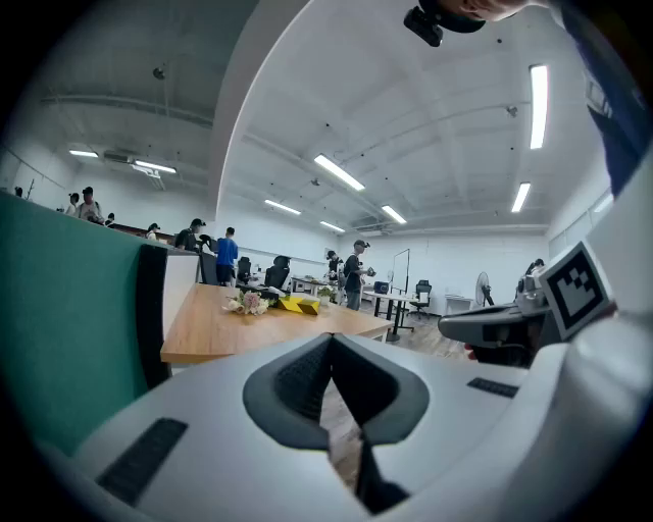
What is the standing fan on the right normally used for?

Moving air to cool people

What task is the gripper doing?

None apparent; its jaws hold nothing

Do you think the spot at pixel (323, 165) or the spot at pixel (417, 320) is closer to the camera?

spot at pixel (323, 165)

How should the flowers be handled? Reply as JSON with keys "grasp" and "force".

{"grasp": "by the stems or wrapping, not the petals", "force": "gentle"}

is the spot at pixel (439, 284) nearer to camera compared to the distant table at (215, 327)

No

